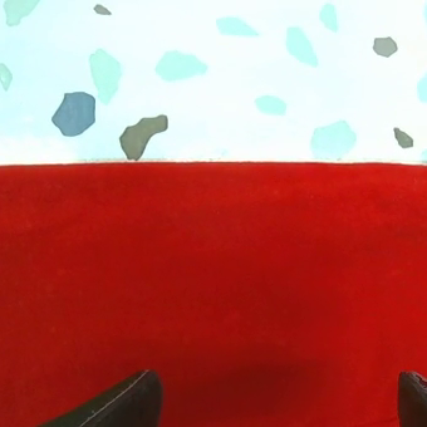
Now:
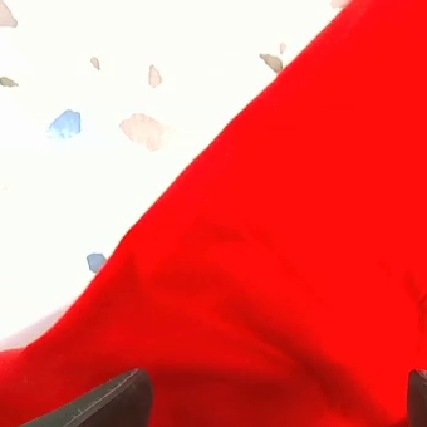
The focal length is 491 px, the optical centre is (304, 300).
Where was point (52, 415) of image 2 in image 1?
on the gripper
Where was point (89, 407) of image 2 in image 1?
on the gripper
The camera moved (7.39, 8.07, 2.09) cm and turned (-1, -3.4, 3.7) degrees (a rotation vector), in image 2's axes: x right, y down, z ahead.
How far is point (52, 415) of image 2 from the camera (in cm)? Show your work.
Match in image 1: it moves with the camera, so can't triangulate
Depth ≈ 10.4 cm
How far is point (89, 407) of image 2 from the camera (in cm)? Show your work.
Match in image 1: it moves with the camera, so can't triangulate
Depth ≈ 11.0 cm
